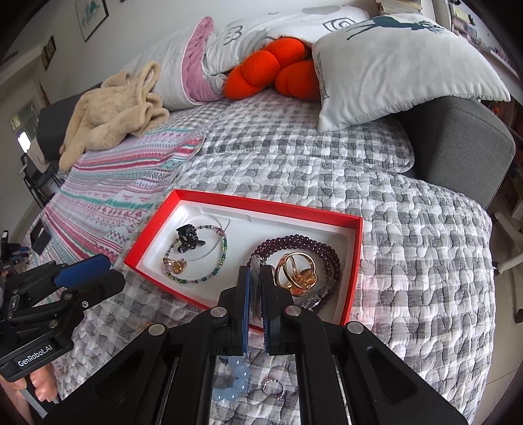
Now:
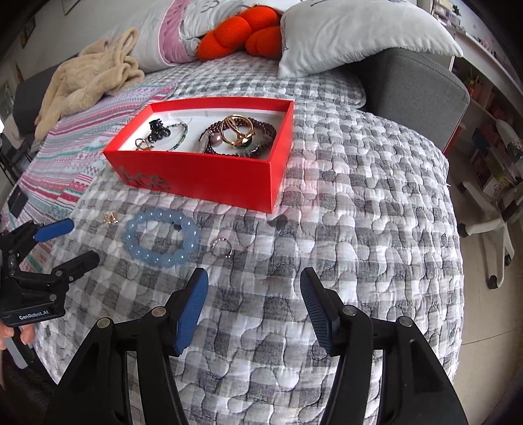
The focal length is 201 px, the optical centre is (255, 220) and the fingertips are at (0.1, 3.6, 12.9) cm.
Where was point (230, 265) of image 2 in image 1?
[281, 403]
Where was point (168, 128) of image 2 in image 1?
[202, 237]
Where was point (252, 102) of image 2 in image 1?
[309, 213]
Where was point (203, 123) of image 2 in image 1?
[246, 231]
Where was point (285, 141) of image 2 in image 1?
[353, 280]
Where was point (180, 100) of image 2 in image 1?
[213, 192]
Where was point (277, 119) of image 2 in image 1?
[340, 240]
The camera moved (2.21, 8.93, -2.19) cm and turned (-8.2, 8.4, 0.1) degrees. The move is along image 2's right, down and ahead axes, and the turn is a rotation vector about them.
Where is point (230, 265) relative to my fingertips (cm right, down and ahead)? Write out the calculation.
Match in image 1: (281, 403)
Lens distortion: too large to triangulate
Depth ≈ 14.6 cm
Right of the camera = (x - centre x) × depth / focal length = (230 - 255) × 14.6 / 201 = -1.8 cm
Down from the camera = (y - centre y) × depth / focal length = (265 - 220) × 14.6 / 201 = 3.3 cm
Offset = (right, down, depth) - fingertips = (-1.8, 3.3, 14.6) - (0.1, 3.6, 12.9) = (-1.9, -0.3, 1.7) cm
Would closing now pinch that exact spot? no
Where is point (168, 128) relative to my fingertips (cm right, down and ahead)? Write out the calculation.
Match in image 1: (202, 237)
Lens distortion: too large to triangulate
Depth ≈ 19.8 cm
Right of the camera ≈ -10.0 cm
Down from the camera ≈ -10.6 cm
Offset = (right, down, depth) - fingertips = (-10.0, -10.6, 19.8) - (0.1, 3.6, 12.9) = (-10.1, -14.2, 6.9) cm
Would closing now pinch that exact spot? no
